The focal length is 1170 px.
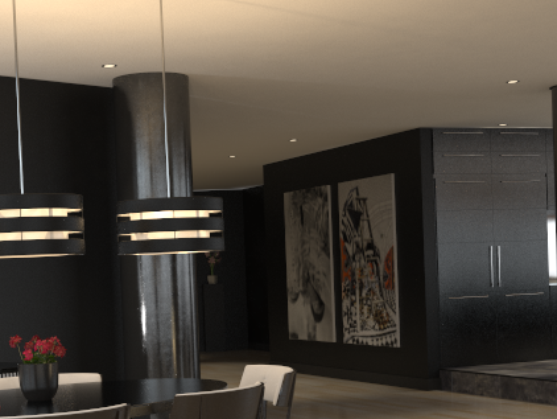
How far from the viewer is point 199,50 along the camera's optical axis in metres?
7.58

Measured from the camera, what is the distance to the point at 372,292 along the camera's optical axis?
13.2 meters

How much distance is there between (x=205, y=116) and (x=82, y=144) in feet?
7.72

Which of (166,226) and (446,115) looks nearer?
(166,226)

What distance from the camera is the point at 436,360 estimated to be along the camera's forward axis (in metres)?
12.3

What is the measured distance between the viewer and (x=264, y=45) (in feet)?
24.7

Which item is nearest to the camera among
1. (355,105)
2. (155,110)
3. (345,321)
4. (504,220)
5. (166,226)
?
(166,226)

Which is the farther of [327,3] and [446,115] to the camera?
[446,115]

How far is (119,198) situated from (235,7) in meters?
2.35

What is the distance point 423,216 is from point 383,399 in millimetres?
2020

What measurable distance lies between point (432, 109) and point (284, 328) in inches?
197

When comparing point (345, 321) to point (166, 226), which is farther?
point (345, 321)

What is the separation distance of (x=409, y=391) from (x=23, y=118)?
5740 millimetres

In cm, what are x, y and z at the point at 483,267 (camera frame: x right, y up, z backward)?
(216, -63, -1261)

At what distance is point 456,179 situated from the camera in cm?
1253

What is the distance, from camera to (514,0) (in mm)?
6703

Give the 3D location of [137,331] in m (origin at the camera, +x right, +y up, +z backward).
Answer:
(-1.00, -0.86, -8.18)

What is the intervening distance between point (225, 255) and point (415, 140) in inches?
312

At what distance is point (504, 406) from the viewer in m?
10.7

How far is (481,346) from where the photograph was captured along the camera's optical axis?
41.1 feet

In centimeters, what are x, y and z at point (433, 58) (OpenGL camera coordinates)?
(107, 104, -839)

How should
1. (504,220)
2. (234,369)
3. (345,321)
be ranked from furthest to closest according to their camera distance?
1. (234,369)
2. (345,321)
3. (504,220)

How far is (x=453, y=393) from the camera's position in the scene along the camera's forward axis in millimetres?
11945
